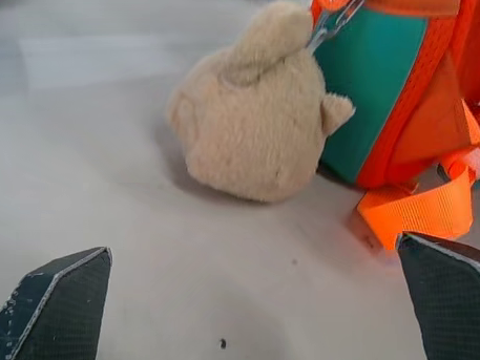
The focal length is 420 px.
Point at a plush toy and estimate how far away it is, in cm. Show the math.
Location: (251, 114)
Edge pixels: (191, 175), (318, 68)
Apparent size = √((318 - 191)² + (175 - 68)²) = 166 px
True size ≈ 7.6 cm
Distance from the camera = focal length · true size / apparent size = 420 · 7.6 / 166 = 19.2 cm
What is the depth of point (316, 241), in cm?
20.2
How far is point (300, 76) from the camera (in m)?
0.183
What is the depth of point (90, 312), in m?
0.088
